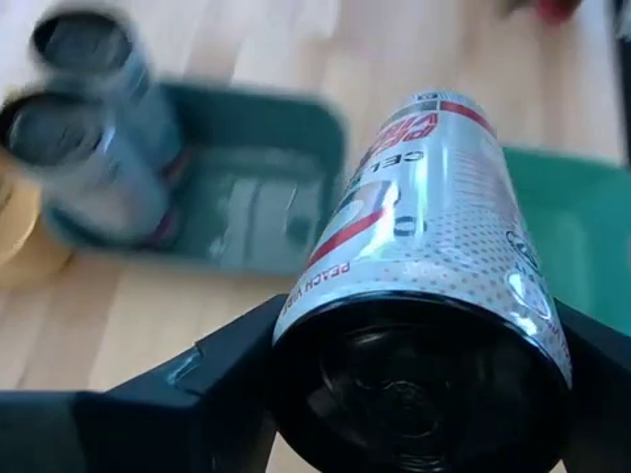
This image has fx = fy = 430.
pixel <67, 210> camera depth (meters): 0.312
nearest to cam (pixel <476, 199>|pixel <47, 37>): pixel <476, 199>
depth diff pixel <389, 62> - pixel <530, 167> (meters): 0.108
measured depth of pixel <50, 221> (meters): 0.300
pixel <213, 221> camera distance (meters): 0.389
distance from pixel <50, 221> to pixel <476, 199> (meters): 0.298
